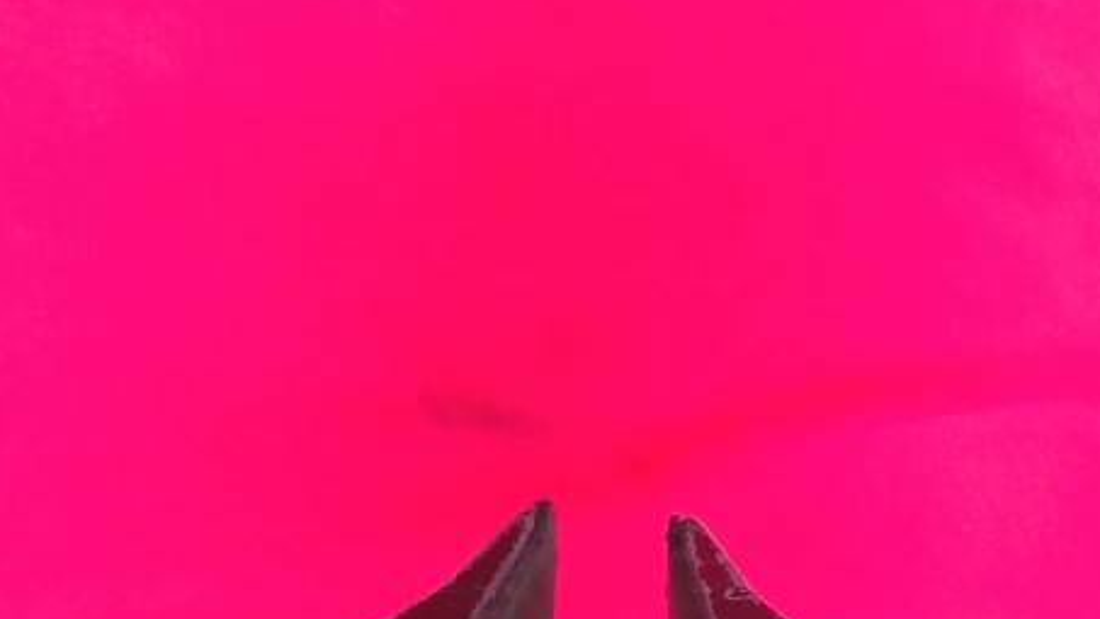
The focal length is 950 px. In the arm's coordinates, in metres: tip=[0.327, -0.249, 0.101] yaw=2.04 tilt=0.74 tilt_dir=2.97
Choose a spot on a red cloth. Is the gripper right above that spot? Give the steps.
Red cloth: at (902, 207)
Going straight down, the gripper lands at: (455, 402)
Gap right in the image ≈ 0.125 m
Gap up in the image ≈ 0.040 m
Image right, in the arm's axes = (cos(yaw), sin(yaw)) = (cos(2.04), sin(2.04)) = (-0.452, 0.892)
Image up, in the arm's axes = (-sin(yaw), cos(yaw)) = (-0.892, -0.452)
Move = gap right × image right + gap up × image up = 0.125 × (-0.452, 0.892) + 0.040 × (-0.892, -0.452) = (-0.092, 0.093) m
Goal = tip + move = (0.327, -0.249) + (-0.092, 0.093) = (0.235, -0.156) m
Length of the move = √((-0.092)² + 0.093²) = 0.131 m
Lined up (within 0.02 m)? 0.131 ≥ 0.02, so no
